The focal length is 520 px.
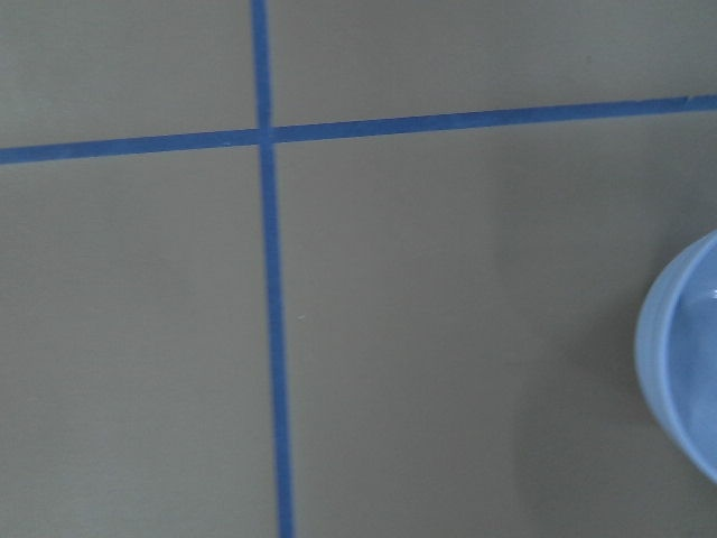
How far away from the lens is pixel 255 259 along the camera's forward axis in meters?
0.32

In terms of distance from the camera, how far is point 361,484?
32.1 centimetres

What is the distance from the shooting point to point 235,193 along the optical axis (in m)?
0.32

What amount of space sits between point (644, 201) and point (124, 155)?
12.82 inches

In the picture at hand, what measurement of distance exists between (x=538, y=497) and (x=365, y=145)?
0.799 feet

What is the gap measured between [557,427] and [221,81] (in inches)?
11.84

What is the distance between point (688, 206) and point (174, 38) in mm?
339

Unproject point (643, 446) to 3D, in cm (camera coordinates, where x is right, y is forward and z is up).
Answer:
(17.8, 32.3, -10.9)

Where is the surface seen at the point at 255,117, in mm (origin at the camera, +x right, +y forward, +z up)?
(-64, 325, 96)

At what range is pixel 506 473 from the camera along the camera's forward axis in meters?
0.32

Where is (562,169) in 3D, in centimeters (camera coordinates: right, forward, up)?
(12.8, 32.5, 6.3)

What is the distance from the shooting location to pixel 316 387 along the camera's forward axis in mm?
323

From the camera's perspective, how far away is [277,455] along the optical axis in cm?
32.1

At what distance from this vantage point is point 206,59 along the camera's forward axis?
1.066 feet

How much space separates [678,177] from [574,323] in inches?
4.43

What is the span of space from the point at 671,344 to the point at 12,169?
16.66 inches

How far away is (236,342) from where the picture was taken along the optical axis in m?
0.32

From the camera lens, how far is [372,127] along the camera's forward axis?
0.33 meters
